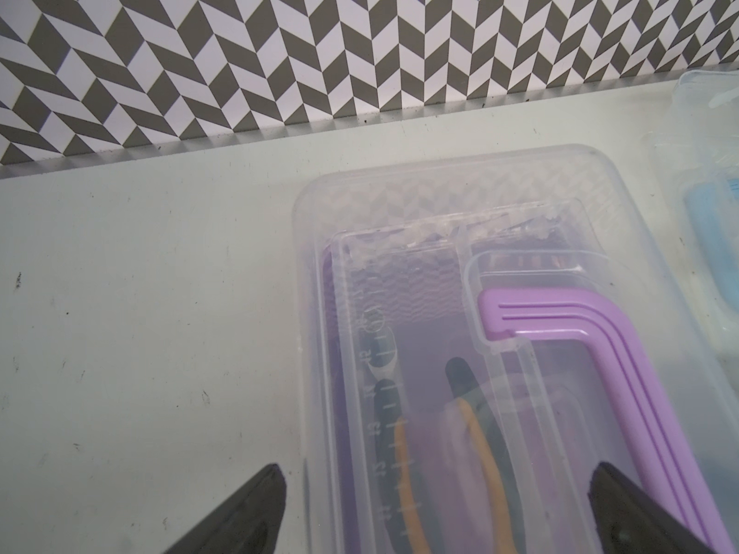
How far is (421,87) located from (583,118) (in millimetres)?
189

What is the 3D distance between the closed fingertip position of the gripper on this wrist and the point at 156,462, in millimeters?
199

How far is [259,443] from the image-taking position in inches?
8.34

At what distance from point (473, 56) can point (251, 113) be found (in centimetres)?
23.6

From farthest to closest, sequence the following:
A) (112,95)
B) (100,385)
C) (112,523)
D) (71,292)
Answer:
1. (112,95)
2. (71,292)
3. (100,385)
4. (112,523)

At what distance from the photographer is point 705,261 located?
0.233 meters

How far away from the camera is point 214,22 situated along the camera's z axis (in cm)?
28.1

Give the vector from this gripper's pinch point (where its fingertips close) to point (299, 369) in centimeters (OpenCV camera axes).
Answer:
(-6.3, 0.9, 13.8)

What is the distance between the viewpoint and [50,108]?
32.0cm

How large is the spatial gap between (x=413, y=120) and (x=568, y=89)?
19.8cm

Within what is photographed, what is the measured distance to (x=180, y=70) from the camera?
1.004ft

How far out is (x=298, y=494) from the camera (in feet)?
0.645

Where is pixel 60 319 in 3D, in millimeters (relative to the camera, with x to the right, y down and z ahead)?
(-225, 30, 266)

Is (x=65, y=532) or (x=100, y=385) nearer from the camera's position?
(x=65, y=532)

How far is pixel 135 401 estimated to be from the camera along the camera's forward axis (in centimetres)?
23.3

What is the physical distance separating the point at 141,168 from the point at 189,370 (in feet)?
0.688

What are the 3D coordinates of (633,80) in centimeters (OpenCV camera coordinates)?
(33.4, -23.3, 35.3)

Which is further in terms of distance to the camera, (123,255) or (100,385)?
(123,255)

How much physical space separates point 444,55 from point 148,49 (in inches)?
10.23

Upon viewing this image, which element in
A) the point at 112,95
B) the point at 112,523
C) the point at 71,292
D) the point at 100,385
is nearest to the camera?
the point at 112,523

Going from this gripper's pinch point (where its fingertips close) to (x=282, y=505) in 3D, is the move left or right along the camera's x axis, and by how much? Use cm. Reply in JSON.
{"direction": "left", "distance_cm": 4.1}

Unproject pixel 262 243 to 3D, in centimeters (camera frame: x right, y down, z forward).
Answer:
(-8.9, -2.6, 28.7)

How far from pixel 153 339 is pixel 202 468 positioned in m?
0.098

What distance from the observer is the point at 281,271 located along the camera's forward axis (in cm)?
27.1

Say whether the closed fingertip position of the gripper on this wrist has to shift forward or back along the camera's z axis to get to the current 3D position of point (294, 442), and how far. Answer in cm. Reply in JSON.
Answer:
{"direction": "forward", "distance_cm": 11.7}

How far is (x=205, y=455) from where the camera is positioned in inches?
8.37

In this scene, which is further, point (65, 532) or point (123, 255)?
point (123, 255)
